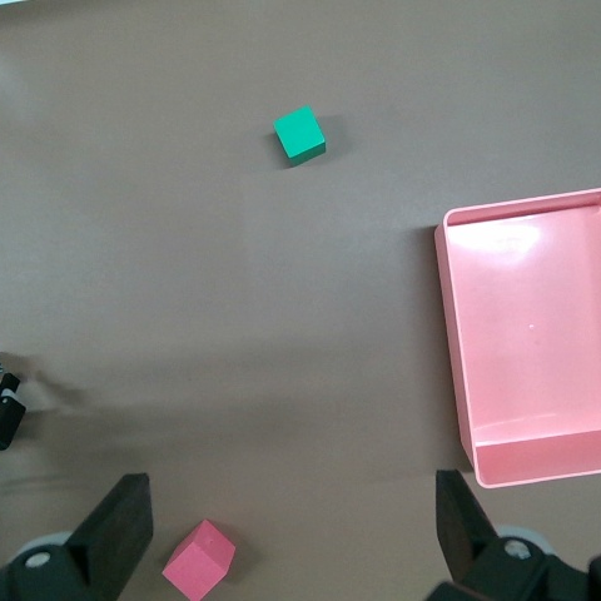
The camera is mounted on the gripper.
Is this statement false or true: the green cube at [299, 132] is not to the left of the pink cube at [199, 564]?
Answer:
true
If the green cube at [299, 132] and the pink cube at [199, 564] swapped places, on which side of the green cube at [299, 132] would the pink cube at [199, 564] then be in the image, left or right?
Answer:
right
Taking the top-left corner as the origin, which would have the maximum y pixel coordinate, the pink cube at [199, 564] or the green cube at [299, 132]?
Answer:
the pink cube
